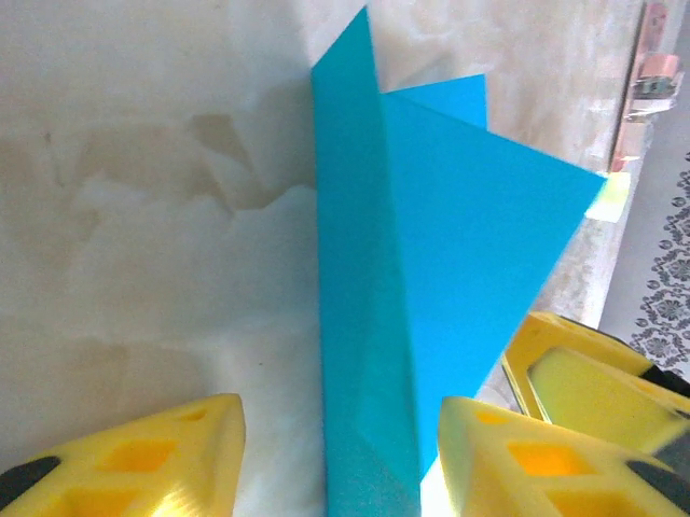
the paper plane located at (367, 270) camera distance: 100 millimeters
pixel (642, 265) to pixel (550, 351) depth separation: 454 millimeters
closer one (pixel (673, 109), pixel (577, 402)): pixel (577, 402)
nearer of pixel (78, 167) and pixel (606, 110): pixel (78, 167)
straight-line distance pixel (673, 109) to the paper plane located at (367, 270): 653 millimeters
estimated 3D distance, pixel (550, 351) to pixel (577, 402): 17 millimeters
